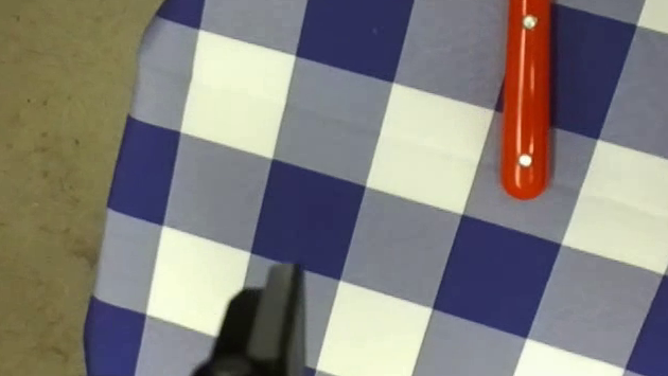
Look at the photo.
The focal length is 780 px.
Q1. Less than 0.2 metres from the camera: is that where point 552,163 is? Answer yes or no.
A1. no

Q2. nearer the camera? the red handle located at 528,76 or point 263,328
A2. point 263,328

Q3. Distance of point 515,239 from the lens?
A3. 0.310 metres

Q4. In the actual world, point 515,239 is how far from the red handle located at 528,76?
A4. 0.068 metres

Q5. i need the depth for point 17,135
A5. 1.177 metres

Q6. What's the spatial distance between point 99,340 and point 552,163?
A6. 0.224 metres

Q7. Estimate the distance that separates point 520,114 and point 263,328.
A7. 0.181 metres

